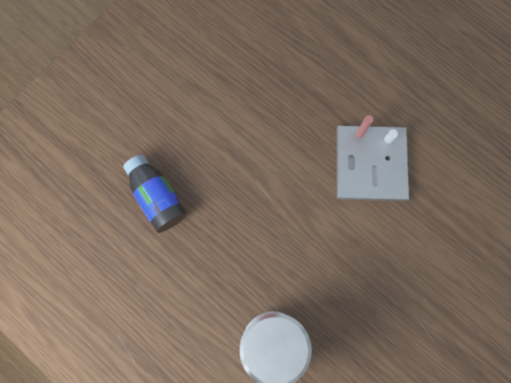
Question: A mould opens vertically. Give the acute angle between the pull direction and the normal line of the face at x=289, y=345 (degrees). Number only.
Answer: 0

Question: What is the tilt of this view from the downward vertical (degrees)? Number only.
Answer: 12

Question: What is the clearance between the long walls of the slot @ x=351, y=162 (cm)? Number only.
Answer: 0.9

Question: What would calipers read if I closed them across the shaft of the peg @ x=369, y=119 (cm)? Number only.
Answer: 1.0

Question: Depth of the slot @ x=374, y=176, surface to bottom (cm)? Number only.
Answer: 0.4

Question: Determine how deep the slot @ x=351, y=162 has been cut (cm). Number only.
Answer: 0.8

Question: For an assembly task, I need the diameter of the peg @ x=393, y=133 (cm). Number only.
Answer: 1.2

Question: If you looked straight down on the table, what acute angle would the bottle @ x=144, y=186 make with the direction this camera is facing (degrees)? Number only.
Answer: 32

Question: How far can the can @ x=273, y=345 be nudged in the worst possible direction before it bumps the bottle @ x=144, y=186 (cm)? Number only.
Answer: 15.3

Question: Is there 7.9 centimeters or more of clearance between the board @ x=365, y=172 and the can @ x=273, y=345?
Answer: Yep.

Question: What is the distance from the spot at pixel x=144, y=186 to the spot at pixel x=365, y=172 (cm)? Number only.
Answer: 28.2

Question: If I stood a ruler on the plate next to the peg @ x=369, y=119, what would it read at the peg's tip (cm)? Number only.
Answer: 5.5

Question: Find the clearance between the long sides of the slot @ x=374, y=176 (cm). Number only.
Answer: 0.7

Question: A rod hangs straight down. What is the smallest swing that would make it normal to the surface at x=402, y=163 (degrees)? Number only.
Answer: 0

